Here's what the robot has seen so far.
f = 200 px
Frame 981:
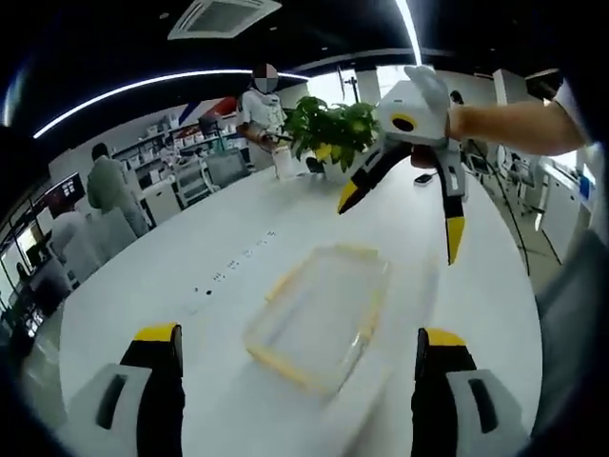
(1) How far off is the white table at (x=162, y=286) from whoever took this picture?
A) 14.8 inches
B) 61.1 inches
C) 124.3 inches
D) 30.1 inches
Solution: A)
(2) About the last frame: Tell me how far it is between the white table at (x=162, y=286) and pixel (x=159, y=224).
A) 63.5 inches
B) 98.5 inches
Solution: B)
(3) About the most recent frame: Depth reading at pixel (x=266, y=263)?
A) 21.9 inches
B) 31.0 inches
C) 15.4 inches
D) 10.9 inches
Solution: C)
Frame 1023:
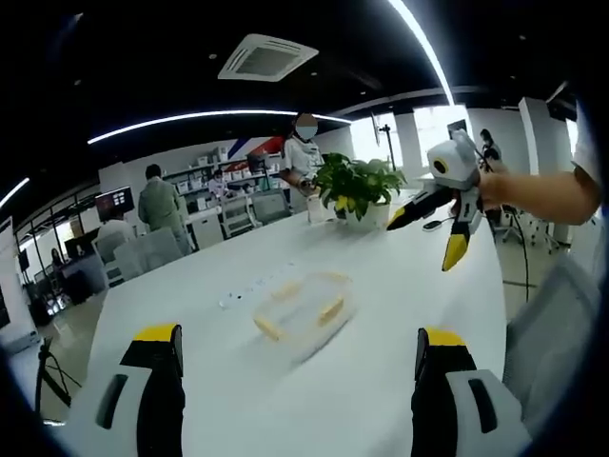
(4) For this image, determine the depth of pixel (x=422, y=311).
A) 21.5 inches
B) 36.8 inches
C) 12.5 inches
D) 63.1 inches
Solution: C)
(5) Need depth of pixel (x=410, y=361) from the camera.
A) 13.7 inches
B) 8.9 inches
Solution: B)
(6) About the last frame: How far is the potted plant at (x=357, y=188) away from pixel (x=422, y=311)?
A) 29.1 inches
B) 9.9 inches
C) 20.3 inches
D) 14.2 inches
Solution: C)
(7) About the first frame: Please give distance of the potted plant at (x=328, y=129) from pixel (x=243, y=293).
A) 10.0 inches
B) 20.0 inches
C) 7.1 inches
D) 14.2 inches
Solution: B)
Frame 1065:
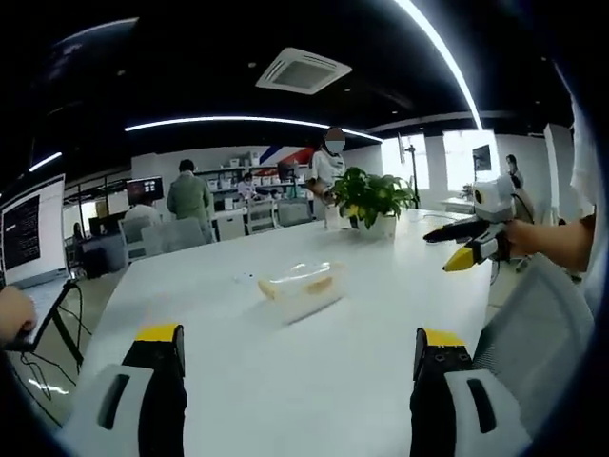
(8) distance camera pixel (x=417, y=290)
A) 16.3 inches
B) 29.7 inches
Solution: A)
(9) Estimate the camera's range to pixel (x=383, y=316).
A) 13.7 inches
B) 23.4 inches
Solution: A)
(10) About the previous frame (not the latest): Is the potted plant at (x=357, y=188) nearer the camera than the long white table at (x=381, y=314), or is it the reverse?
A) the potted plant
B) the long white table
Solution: B)
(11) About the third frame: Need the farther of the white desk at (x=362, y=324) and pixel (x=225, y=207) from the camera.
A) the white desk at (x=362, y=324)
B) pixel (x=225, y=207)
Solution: B)
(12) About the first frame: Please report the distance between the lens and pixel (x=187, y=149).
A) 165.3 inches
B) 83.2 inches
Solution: A)
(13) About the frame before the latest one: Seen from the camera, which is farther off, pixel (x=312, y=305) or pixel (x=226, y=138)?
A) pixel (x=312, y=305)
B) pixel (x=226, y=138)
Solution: B)
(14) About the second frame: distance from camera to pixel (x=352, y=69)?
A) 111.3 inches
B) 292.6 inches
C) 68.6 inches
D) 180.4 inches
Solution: A)
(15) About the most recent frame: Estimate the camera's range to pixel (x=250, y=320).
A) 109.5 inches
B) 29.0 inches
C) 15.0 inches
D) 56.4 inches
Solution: C)
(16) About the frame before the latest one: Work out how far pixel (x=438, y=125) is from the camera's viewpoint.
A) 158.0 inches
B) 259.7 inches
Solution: A)
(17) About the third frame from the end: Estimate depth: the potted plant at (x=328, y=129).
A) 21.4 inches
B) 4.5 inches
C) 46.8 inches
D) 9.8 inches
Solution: A)
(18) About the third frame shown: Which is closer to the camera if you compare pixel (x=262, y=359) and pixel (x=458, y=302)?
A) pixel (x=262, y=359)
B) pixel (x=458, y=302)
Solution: A)
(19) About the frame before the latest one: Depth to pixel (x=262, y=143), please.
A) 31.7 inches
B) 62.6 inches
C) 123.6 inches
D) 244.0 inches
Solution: D)
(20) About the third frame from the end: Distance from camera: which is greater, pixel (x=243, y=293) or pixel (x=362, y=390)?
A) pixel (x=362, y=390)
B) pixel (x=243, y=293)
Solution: B)
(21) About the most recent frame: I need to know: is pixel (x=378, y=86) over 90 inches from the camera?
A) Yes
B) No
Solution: A)
